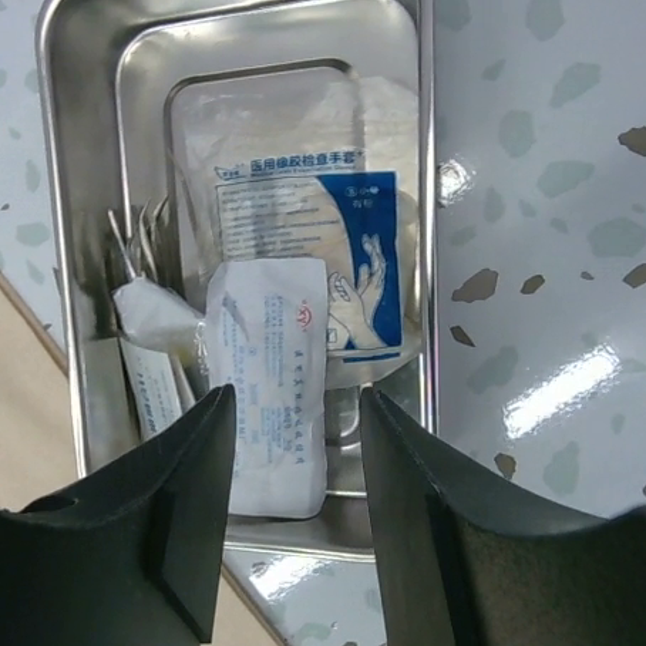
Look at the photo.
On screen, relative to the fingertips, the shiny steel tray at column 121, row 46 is higher.
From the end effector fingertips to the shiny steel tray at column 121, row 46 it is 0.21 m.
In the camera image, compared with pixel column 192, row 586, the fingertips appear higher.
